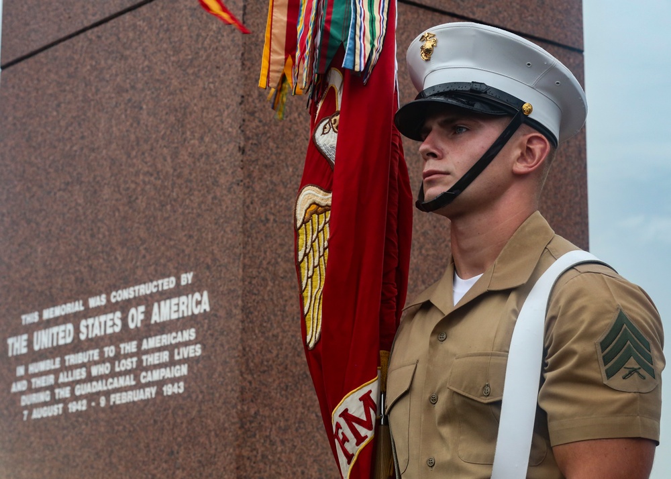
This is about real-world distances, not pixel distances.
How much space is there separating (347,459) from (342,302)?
37cm

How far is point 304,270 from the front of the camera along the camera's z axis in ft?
8.95

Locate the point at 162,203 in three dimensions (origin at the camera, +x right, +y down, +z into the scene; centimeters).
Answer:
(-74, -15, 455)

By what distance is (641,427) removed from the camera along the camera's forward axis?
6.08ft

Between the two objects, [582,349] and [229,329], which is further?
[229,329]

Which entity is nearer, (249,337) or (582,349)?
(582,349)

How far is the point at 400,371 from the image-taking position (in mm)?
2344

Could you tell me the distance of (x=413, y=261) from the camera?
461 cm

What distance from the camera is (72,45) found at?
17.0ft

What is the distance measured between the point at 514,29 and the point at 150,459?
104 inches

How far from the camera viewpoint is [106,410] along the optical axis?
462 centimetres

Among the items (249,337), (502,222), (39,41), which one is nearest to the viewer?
(502,222)

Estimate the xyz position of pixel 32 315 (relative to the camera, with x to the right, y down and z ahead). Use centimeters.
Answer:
(-147, 37, 515)

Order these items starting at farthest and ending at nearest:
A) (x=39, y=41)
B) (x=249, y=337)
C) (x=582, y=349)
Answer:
(x=39, y=41) → (x=249, y=337) → (x=582, y=349)

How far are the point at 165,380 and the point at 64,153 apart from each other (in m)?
1.39

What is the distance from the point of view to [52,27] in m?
5.34

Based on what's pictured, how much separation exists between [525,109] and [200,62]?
2486 mm

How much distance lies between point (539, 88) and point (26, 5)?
12.8ft

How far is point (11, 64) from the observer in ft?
18.3

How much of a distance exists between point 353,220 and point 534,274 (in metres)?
0.55

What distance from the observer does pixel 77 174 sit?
16.4 ft

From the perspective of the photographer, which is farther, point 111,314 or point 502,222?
point 111,314

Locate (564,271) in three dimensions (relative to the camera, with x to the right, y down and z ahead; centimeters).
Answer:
(45, 6, 207)
